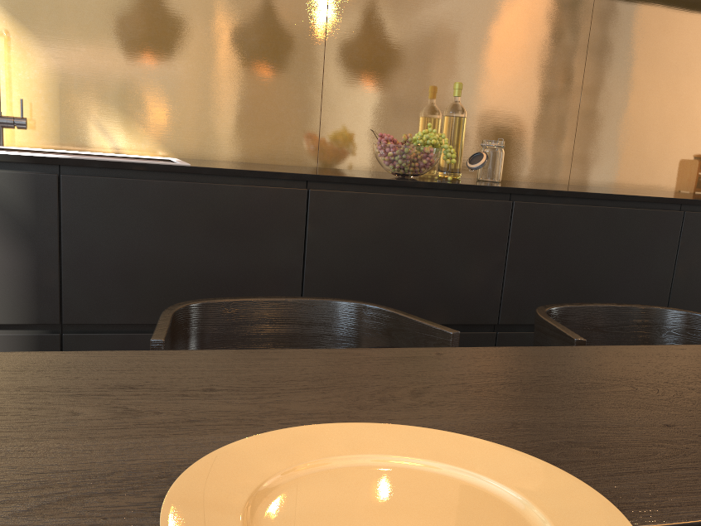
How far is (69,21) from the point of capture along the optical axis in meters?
2.41

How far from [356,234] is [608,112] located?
1.53m

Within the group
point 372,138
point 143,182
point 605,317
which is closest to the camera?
point 605,317

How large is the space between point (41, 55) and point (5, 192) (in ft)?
2.62

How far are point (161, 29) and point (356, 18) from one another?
682mm

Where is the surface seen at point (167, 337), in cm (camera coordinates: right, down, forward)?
(-28, 11, 111)

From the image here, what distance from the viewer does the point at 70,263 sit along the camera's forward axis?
185cm

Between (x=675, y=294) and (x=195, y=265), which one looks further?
(x=675, y=294)

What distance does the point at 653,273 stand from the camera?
2.40 meters

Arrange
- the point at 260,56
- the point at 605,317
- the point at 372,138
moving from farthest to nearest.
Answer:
1. the point at 372,138
2. the point at 260,56
3. the point at 605,317

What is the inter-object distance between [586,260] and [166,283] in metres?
1.29

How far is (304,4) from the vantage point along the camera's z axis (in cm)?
262

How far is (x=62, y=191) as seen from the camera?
5.98 feet

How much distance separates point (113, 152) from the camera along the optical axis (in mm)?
2507

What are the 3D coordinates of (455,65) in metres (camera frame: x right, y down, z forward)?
(0.39, -0.74, 2.82)

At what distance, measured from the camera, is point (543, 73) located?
293cm

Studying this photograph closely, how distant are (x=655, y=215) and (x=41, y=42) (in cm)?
203

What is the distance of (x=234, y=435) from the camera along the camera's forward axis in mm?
706

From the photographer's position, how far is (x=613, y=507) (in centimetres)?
57

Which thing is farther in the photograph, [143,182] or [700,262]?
[700,262]

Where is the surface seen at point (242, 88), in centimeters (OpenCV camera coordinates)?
(-38, -60, 260)

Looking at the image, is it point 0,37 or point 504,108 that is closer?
point 0,37

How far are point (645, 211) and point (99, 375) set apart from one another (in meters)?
1.96
